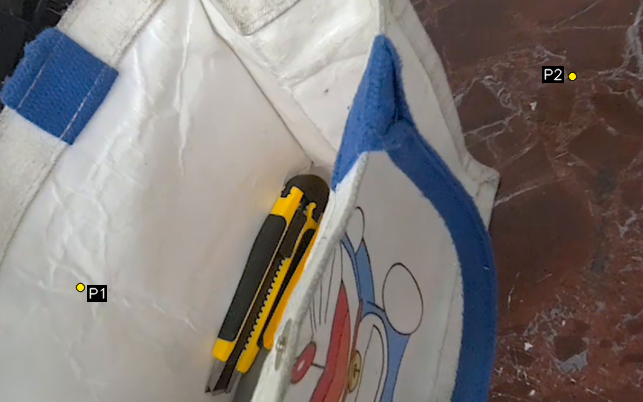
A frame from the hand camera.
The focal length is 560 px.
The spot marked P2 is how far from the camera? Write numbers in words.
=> sixteen inches
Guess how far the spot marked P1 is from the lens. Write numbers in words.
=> eleven inches
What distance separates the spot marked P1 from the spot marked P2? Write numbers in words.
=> fourteen inches
